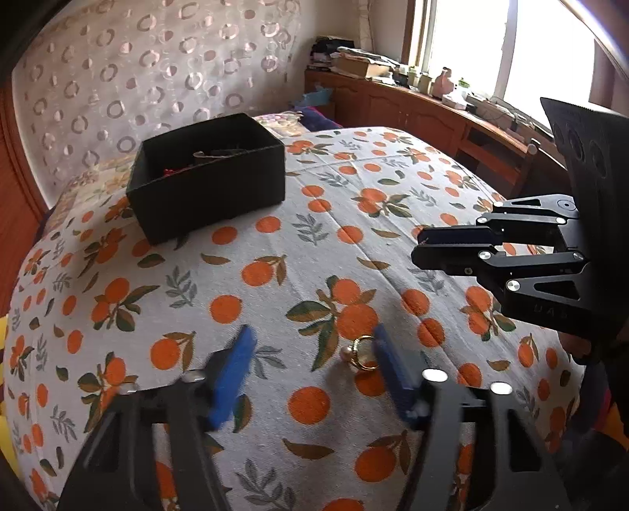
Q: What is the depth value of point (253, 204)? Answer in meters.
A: 0.196 meters
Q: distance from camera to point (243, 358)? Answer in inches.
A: 3.6 inches
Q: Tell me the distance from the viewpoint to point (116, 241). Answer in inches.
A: 6.8 inches
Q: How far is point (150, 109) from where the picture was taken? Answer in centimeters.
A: 119.6 centimeters
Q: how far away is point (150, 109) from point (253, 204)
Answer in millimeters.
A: 1902 millimeters
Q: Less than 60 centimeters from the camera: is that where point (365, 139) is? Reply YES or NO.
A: YES
